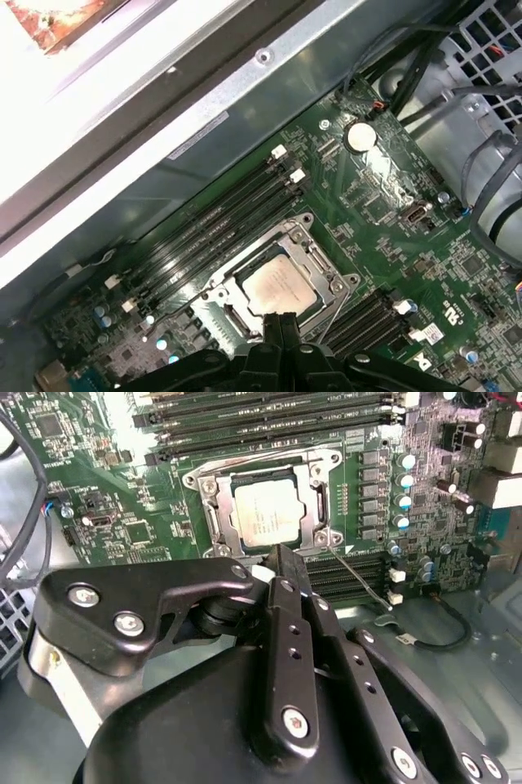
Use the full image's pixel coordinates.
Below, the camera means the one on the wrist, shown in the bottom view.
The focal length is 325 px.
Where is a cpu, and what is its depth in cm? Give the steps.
Location: (269, 513)
Opposite edges: (231, 519), (303, 506)
Apparent size = sqrt((303 - 231)^2 + (519 - 506)^2) = 73 px
True size: about 4.8 cm
Distance = focal length * true size / apparent size = 325 * 4.8 / 73 = 21.4 cm
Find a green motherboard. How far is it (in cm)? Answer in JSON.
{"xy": [106, 489], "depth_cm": 21.2}
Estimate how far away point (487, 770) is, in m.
0.08
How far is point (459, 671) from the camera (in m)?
0.20
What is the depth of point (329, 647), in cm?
9.8
